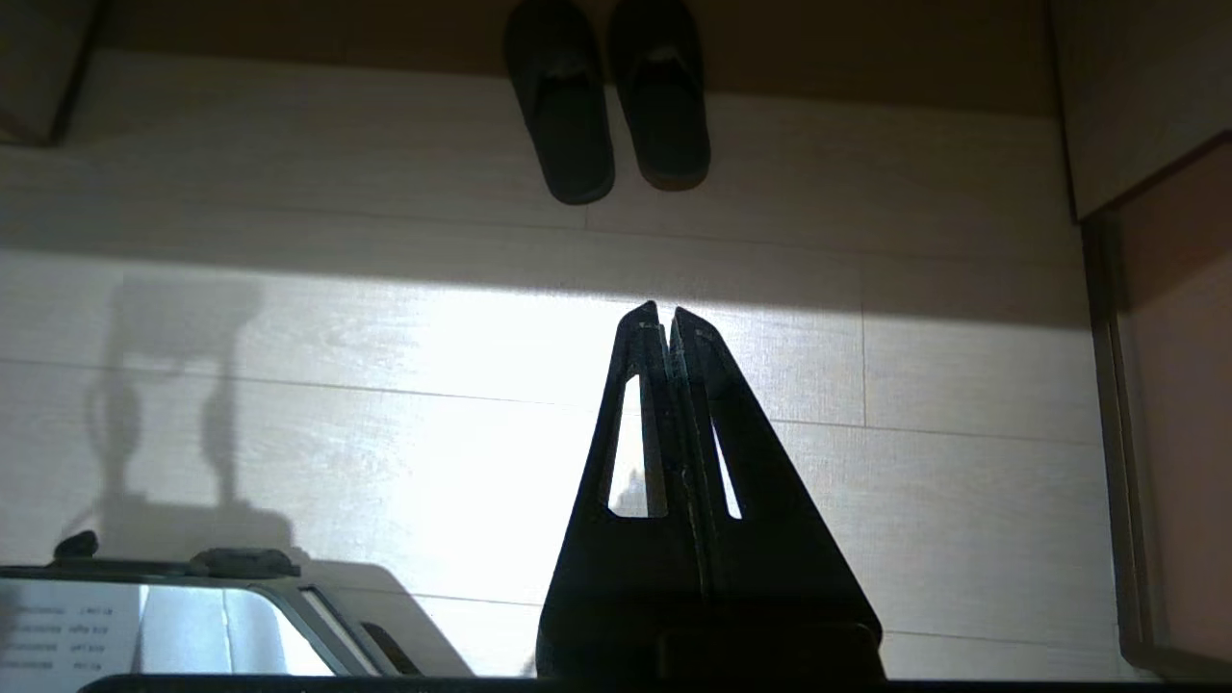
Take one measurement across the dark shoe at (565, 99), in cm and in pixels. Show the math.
True size: about 9.6 cm
Endpoints: (522, 110), (603, 90)
Size in pixels = sqrt((603 - 522)^2 + (110 - 90)^2) = 83 px
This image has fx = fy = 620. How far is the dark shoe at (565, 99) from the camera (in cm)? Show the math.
Depth = focal length * true size / size in pixels = 620 * 9.6 / 83 = 71.7 cm
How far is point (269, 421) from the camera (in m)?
0.635
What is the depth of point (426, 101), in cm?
72.8
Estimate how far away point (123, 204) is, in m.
0.691
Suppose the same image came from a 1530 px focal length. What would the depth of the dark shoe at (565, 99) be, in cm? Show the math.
Depth = focal length * true size / size in pixels = 1530 * 9.6 / 83 = 177.0 cm
